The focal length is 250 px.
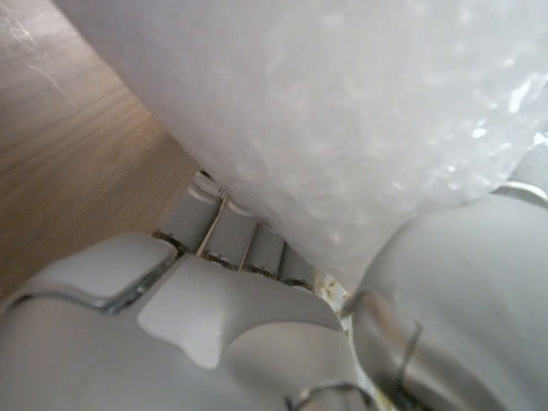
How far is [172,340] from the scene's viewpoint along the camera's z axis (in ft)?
0.177

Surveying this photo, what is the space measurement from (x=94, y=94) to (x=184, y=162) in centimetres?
8.5

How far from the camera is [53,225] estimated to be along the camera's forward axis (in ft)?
0.502

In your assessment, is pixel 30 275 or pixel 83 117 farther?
pixel 83 117

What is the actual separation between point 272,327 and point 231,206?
0.175 ft

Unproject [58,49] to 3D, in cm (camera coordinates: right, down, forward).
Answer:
(-13.4, -8.9, 16.2)

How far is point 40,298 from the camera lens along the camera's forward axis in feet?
0.174

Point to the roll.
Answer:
(363, 103)

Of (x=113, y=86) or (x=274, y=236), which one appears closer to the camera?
(x=274, y=236)

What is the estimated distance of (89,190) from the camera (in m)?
0.172

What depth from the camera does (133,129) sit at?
203 millimetres

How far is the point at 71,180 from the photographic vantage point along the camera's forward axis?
0.535ft

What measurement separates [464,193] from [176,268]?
0.082m

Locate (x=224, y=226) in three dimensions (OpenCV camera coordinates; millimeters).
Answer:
(-19, 8, 99)

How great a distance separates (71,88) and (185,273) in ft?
0.554

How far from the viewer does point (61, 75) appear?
6.38 inches

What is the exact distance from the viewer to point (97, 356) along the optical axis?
4.7 cm

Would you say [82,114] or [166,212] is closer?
[82,114]
